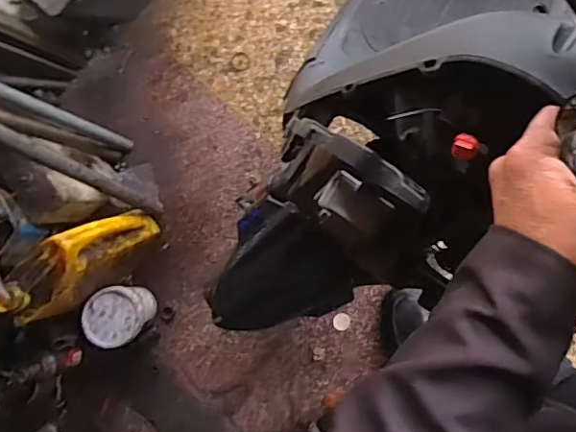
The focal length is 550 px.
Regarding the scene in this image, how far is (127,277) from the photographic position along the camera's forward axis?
1.327 metres

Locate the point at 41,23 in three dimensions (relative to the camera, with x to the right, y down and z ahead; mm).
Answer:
(-559, -453, 1346)

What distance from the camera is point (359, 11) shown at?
867 millimetres

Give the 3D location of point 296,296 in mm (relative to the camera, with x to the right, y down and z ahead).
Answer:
(18, 117, 853)

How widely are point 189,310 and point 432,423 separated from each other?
1.115 m

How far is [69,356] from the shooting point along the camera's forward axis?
1.258 metres

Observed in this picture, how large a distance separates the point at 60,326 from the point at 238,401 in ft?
1.321

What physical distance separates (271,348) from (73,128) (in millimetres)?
651

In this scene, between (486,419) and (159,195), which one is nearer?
(486,419)

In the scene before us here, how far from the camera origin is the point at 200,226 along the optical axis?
134.4 centimetres

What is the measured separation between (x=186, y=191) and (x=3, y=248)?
36.4 centimetres

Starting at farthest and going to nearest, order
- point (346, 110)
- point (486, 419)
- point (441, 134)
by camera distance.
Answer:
point (346, 110) > point (441, 134) > point (486, 419)

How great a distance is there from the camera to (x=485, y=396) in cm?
28.9

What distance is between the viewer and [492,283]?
11.24 inches

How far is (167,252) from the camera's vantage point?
1347 millimetres

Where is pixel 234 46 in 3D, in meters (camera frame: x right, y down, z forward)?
(-0.125, -0.417, 1.343)

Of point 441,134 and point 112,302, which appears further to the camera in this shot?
point 112,302

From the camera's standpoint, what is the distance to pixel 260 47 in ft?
4.346

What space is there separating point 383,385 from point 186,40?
47.74 inches

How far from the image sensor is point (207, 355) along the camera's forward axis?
133.8cm

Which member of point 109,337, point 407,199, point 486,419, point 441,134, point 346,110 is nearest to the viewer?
point 486,419

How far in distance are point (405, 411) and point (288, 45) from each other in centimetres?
114.0
